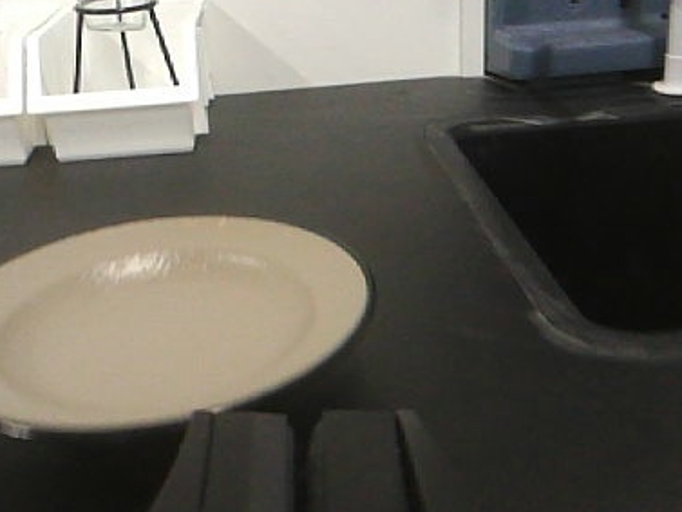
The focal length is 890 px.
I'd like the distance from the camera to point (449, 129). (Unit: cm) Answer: 85.6 cm
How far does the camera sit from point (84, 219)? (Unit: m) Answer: 0.694 m
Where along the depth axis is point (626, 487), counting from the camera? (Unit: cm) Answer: 38.7 cm
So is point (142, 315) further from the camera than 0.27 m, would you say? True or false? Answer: true
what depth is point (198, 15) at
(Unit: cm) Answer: 86.9 cm
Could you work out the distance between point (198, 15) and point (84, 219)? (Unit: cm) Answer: 27.7 cm
